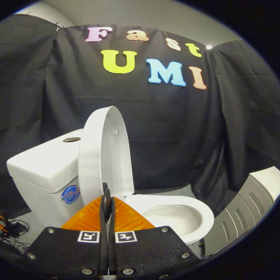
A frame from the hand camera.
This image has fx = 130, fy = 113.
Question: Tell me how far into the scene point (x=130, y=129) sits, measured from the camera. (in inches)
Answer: I'd say 39.5 in.

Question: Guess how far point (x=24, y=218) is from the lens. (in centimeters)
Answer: The depth is 41.4 cm.

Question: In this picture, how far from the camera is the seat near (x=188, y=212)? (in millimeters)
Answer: I'd estimate 419 mm.

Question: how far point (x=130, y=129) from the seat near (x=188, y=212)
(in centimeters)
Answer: My estimate is 78.0 cm.

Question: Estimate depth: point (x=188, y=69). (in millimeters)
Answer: It's 1007 mm away.

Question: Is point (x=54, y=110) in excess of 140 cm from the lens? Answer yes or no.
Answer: No

